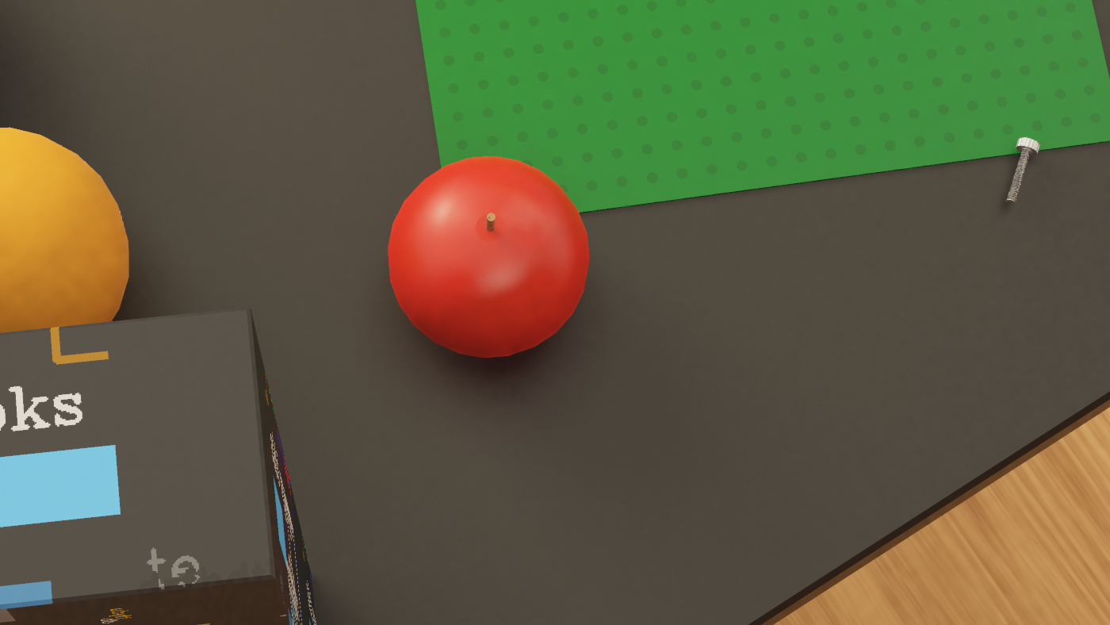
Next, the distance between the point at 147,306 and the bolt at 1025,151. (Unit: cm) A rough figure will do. Approx. 28 cm
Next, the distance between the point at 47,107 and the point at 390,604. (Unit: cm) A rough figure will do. Approx. 20 cm
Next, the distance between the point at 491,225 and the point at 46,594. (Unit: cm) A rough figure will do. Approx. 28 cm
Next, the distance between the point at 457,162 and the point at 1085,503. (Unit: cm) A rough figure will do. Approx. 104 cm
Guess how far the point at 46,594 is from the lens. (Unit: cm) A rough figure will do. Approx. 53 cm
